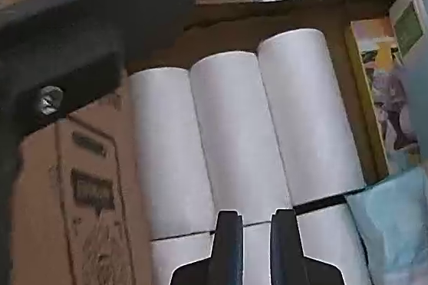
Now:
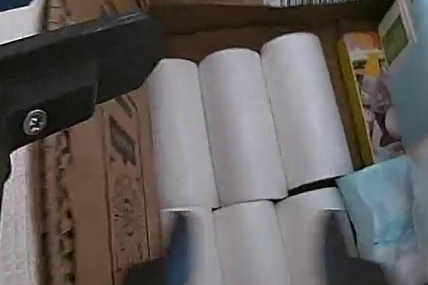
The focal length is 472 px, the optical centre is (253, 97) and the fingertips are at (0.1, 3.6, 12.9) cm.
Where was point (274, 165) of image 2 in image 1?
[278, 181]
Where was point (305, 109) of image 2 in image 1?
[310, 116]
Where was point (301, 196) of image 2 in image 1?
[307, 216]
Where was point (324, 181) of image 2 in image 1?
[333, 198]
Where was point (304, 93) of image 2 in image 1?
[308, 98]
